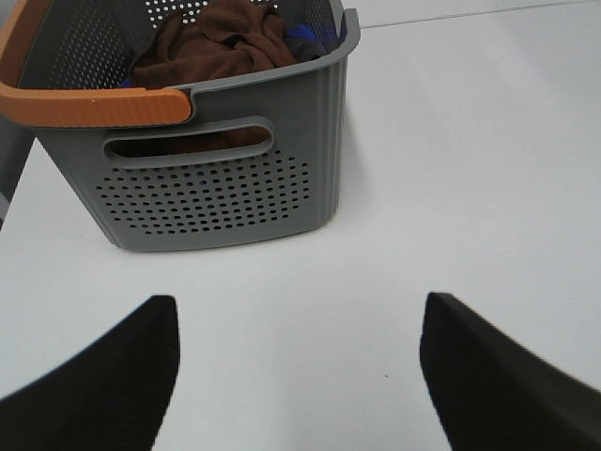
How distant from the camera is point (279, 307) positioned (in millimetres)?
403

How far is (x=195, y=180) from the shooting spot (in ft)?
1.210

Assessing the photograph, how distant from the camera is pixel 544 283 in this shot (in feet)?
1.326

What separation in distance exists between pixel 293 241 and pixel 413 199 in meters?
0.132

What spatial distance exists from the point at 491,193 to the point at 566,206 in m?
0.069

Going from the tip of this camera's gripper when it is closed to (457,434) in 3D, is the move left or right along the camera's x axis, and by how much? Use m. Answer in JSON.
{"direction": "right", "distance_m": 0.034}

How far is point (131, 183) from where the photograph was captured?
367 mm

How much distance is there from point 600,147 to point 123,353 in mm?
562

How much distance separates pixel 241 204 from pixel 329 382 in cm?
16.0

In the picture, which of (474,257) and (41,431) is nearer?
(41,431)

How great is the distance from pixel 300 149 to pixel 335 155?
0.041 m

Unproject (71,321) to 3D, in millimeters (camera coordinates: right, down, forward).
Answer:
(-197, 101, 405)

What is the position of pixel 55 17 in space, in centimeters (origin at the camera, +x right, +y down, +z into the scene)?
(-21.8, -16.9, 42.0)

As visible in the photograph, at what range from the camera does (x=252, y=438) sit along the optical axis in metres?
0.336

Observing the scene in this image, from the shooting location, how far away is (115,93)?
0.299m

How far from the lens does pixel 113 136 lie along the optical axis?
1.075ft

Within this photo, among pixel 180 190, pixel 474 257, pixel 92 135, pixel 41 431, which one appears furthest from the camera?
pixel 474 257

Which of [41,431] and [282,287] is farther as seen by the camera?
[282,287]

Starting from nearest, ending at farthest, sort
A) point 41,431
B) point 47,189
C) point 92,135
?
point 41,431 < point 92,135 < point 47,189

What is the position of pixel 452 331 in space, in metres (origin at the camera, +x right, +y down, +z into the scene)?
(0.033, 0.027, 0.101)

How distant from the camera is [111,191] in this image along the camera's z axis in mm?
374

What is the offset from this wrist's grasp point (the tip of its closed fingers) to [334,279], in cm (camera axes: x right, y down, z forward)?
(3.2, 3.6, 29.8)

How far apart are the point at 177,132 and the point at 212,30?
238 mm

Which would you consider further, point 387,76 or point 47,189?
point 387,76

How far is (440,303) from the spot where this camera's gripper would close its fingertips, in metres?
0.036

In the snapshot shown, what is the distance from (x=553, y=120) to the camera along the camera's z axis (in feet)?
1.776

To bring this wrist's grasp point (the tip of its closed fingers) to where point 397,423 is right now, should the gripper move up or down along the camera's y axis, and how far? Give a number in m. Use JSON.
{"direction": "down", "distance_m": 0.126}
